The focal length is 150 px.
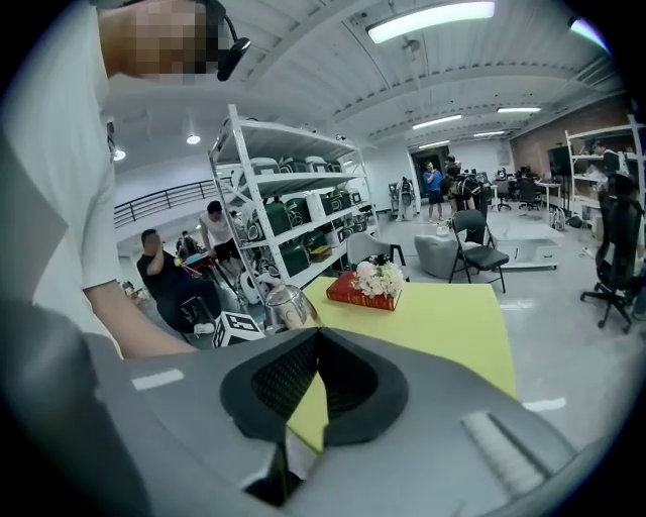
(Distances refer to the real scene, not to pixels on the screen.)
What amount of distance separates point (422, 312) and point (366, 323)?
18.5 centimetres

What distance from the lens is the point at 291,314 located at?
347 mm

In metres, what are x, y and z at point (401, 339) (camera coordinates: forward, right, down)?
(0.361, 0.224, 0.242)

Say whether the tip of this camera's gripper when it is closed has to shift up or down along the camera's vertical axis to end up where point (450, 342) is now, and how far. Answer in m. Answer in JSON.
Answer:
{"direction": "down", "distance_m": 0.178}

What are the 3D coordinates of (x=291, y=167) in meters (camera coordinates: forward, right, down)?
(1.297, -0.269, -0.792)

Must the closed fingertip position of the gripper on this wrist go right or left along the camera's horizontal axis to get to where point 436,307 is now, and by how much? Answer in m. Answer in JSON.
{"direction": "right", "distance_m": 0.386}

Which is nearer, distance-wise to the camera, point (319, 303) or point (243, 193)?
point (319, 303)

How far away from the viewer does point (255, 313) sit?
5.195 feet

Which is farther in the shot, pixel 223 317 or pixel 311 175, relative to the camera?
pixel 311 175

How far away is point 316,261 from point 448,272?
4.904 feet

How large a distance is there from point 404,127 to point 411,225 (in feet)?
9.133

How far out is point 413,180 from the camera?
4503 millimetres

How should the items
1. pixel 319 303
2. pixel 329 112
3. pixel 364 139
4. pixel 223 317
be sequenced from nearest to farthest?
pixel 223 317 → pixel 319 303 → pixel 329 112 → pixel 364 139

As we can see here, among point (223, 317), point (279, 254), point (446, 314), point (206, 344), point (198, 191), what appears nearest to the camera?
point (223, 317)

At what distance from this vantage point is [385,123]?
316.8cm

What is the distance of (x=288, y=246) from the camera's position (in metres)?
1.288

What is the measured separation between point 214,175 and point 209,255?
1.311 m

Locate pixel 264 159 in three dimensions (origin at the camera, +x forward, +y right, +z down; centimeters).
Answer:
(116.9, -48.1, -81.4)

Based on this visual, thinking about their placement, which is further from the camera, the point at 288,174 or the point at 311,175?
the point at 311,175

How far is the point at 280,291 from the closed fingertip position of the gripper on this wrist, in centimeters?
30.2

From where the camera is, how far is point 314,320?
0.389m

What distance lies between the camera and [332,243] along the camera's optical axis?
1740 mm

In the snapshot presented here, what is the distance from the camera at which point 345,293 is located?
1.880ft

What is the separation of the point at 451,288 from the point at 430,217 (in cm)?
437.8

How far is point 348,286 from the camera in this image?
605 mm

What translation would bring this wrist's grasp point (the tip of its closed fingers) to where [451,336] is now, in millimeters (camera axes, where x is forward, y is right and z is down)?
(194, 355, 170)

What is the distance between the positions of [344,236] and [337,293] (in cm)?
138.3
